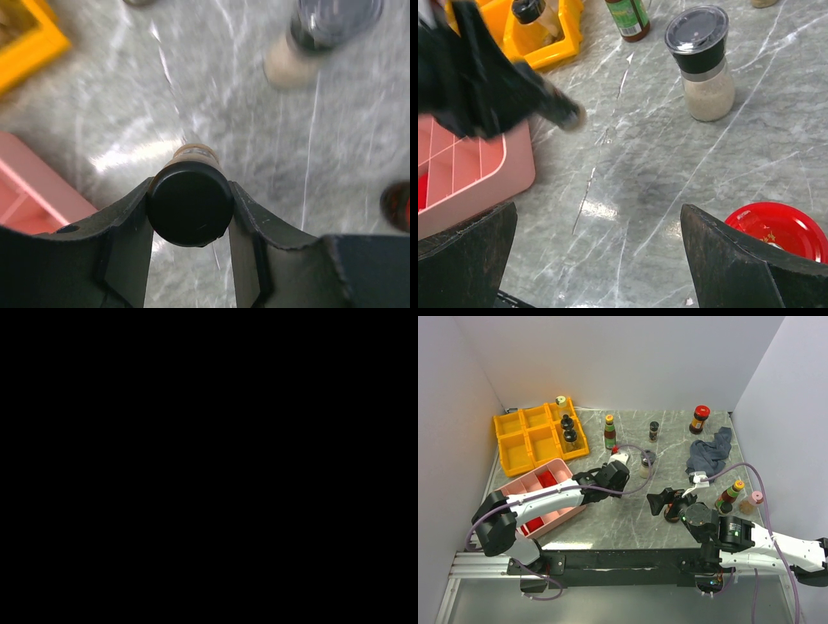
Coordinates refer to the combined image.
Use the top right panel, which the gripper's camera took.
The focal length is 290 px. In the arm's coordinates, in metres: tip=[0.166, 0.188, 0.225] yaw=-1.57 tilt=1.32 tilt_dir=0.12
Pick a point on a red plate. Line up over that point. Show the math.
Red plate: at (778, 228)
Spot straight below the gripper: (687, 262)
Offset right in the picture: about 0.087 m
Offset up in the picture: about 0.002 m
Picture right, in the arm's axes = (cos(yaw), sin(yaw)) = (cos(-1.57), sin(-1.57)) = (0.001, -1.000)
Picture up, in the arm's axes = (-sin(yaw), cos(yaw)) = (1.000, 0.001)
Move = offset right * picture right + offset up * picture up = 0.087 * (0.001, -1.000) + 0.002 * (1.000, 0.001) = (0.002, -0.087) m
New position = tip + move = (0.166, 0.188) + (0.002, -0.087) = (0.168, 0.101) m
Distance to move = sqrt(0.002^2 + (-0.087)^2) = 0.087 m
Already lined up (within 0.02 m)? 0.087 >= 0.02, so no
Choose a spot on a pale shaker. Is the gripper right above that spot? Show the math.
Pale shaker: at (704, 66)
Spot straight below the gripper: (687, 262)
Offset right in the picture: about 0.058 m
Offset up in the picture: about 0.182 m
Picture right, in the arm's axes = (cos(yaw), sin(yaw)) = (cos(-1.57), sin(-1.57)) = (0.001, -1.000)
Picture up, in the arm's axes = (-sin(yaw), cos(yaw)) = (1.000, 0.001)
Move = offset right * picture right + offset up * picture up = 0.058 * (0.001, -1.000) + 0.182 * (1.000, 0.001) = (0.182, -0.058) m
New position = tip + move = (0.166, 0.188) + (0.182, -0.058) = (0.348, 0.130) m
Distance to move = sqrt(0.182^2 + (-0.058)^2) = 0.191 m
Lined up (within 0.02 m)? 0.191 >= 0.02, so no
